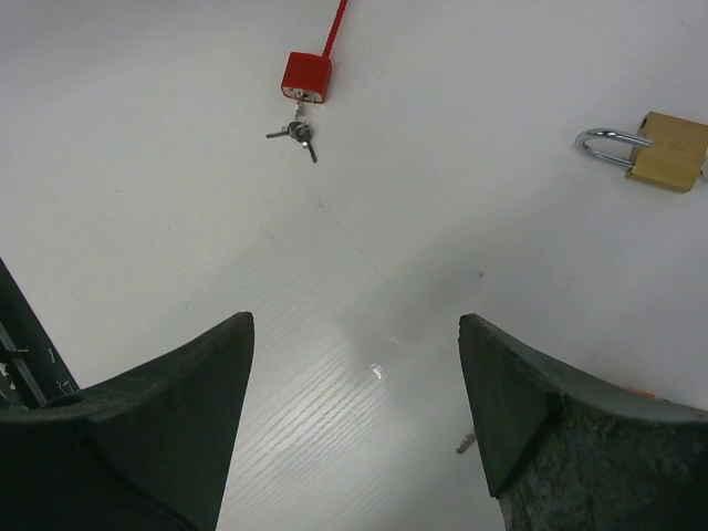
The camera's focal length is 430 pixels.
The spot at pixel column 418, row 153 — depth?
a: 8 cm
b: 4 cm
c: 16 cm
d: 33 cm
d

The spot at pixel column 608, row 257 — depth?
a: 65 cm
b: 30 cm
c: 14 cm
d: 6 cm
b

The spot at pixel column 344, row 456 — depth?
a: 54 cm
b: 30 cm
b

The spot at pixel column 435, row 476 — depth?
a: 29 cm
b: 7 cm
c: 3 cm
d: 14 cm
a

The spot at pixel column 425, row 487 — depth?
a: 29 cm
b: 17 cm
a

